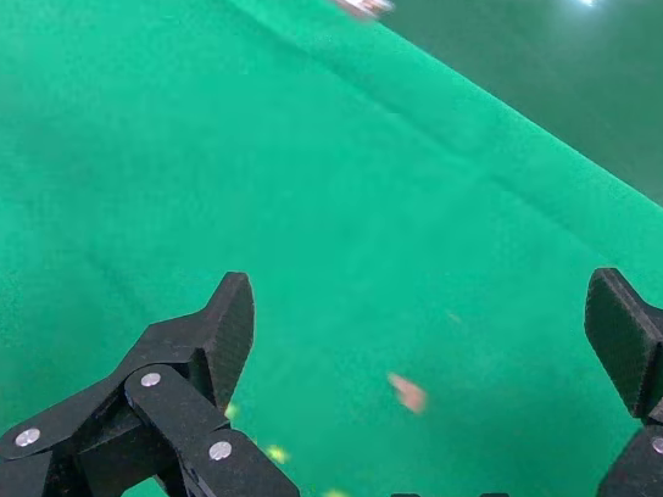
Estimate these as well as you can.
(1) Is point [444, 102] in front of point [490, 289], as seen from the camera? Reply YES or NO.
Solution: NO
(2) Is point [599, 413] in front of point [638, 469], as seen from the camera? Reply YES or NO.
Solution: NO
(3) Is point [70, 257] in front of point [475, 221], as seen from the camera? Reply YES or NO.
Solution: NO
